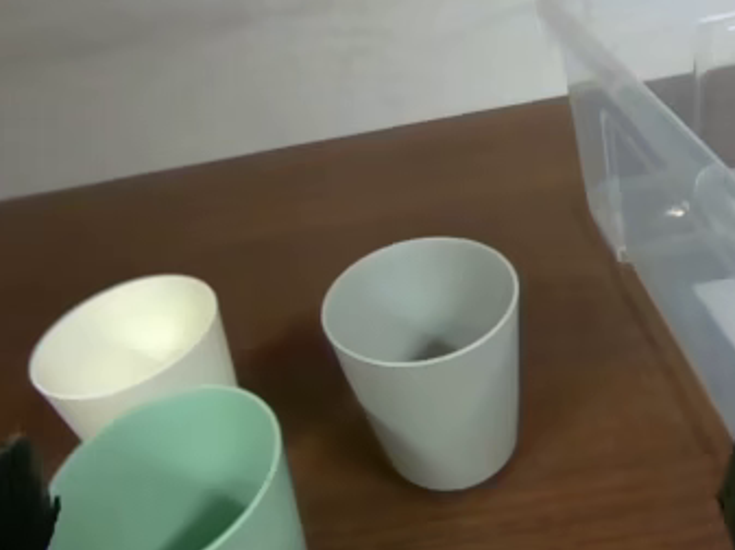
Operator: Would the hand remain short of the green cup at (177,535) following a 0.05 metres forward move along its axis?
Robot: Yes
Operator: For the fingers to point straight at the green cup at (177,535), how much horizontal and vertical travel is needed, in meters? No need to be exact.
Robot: Left by 0.08 metres, then down by 0.15 metres
